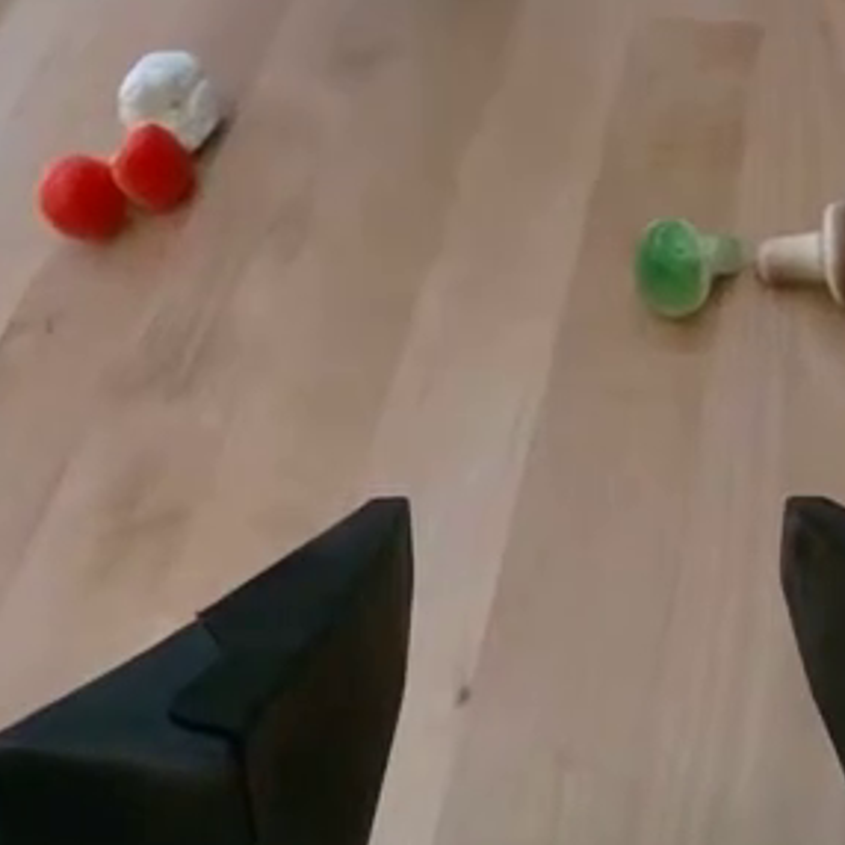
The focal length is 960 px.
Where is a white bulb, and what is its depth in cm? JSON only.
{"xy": [169, 90], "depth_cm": 34.8}
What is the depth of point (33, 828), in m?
0.04
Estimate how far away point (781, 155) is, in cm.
32.1
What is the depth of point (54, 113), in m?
0.38
